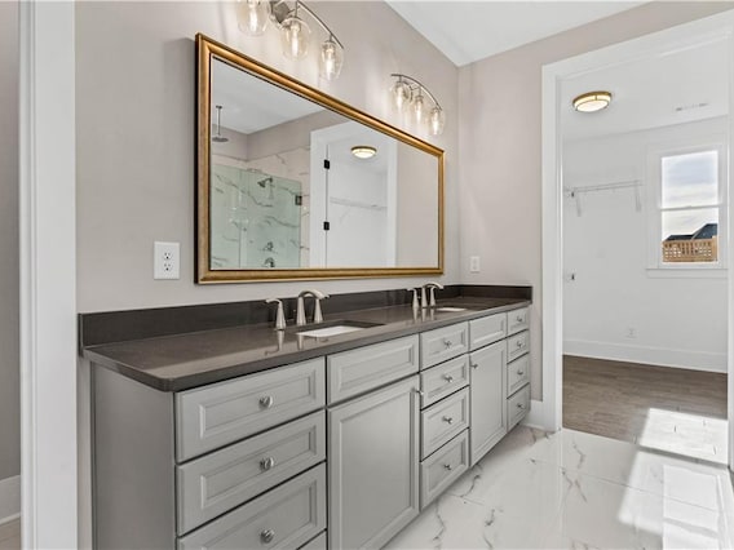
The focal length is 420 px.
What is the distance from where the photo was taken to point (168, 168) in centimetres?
146

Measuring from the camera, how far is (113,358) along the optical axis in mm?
1133

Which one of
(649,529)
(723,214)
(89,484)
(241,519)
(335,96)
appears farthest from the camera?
(723,214)

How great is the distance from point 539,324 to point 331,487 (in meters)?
1.96

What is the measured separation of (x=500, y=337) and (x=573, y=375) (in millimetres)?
2209

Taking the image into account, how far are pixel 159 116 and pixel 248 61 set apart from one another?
45 cm

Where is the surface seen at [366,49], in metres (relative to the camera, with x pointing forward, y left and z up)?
(2.30, 0.00, 1.23)

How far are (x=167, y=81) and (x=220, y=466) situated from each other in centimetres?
124

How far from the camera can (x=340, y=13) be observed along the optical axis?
6.99 ft

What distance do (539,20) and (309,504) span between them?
2.90m

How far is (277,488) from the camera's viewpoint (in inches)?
45.2

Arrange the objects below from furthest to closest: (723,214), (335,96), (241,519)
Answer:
(723,214)
(335,96)
(241,519)

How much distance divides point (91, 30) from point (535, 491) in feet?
8.19

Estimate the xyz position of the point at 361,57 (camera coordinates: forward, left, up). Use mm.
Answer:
(2264, 28, 1168)

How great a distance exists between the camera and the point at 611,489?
1.98 m

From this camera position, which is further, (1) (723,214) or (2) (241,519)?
(1) (723,214)

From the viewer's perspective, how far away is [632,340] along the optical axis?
4572 millimetres

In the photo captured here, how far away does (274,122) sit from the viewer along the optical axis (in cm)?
179

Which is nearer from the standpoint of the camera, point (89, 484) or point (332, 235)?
point (89, 484)

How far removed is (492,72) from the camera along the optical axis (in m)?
2.99

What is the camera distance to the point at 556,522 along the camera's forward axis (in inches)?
68.5

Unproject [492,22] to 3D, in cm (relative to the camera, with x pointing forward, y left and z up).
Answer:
(262, -79, 158)

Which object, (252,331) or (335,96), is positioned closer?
(252,331)
